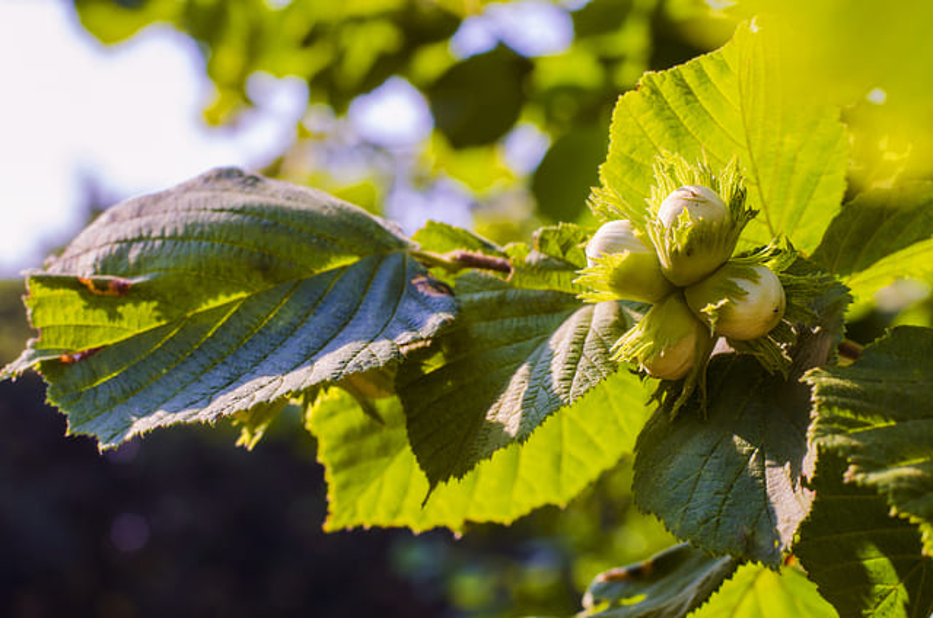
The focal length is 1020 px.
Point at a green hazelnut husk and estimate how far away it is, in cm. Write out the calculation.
Location: (696, 217)
Endpoints: (685, 286), (703, 163)
Size in the image = √((703 − 685)² + (286 − 163)²) = 124 px
Physical size ≈ 2.3 cm
Depth = focal length × physical size ÷ size in the image = 1020 × 2.3 ÷ 124 = 18.9 cm
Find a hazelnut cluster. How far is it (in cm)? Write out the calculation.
Location: (684, 277)
Endpoints: (680, 177), (690, 372)
Size in the image = √((690 − 680)² + (372 − 177)²) = 195 px
Physical size ≈ 3.7 cm
Depth = focal length × physical size ÷ size in the image = 1020 × 3.7 ÷ 195 = 19.4 cm
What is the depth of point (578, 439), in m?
0.281
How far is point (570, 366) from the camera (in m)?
0.214
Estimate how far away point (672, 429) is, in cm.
20.6
